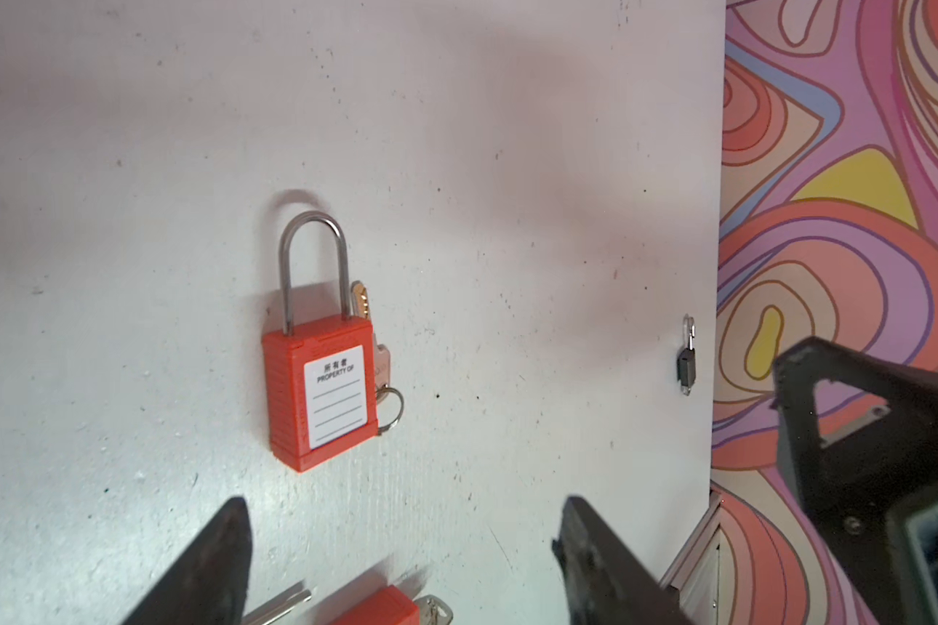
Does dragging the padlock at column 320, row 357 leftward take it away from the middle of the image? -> Yes.
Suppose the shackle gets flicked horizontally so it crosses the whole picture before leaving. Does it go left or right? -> Right.
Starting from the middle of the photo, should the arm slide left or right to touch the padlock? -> Left.
